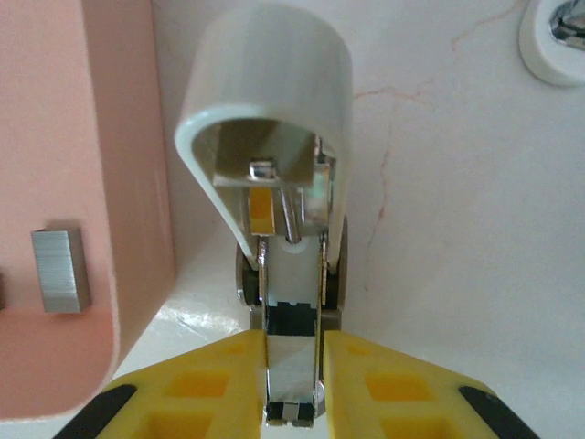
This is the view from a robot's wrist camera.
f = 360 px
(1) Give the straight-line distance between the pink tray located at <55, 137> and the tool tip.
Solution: Something like 9.8 cm.
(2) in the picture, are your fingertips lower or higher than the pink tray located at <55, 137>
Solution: The fingertips are lower in the picture.
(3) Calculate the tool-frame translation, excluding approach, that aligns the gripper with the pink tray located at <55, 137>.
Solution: Go 7.6 cm left and 4.5 cm up.
